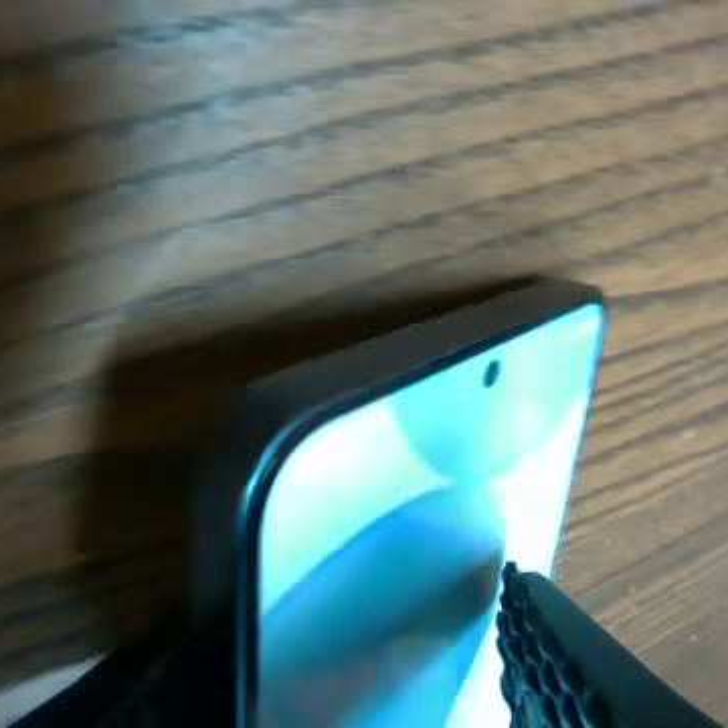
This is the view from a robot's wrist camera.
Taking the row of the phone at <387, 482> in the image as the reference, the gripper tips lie below it.
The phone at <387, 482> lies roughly 2.6 cm from the fingertips.
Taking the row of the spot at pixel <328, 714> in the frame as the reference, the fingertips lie above it.
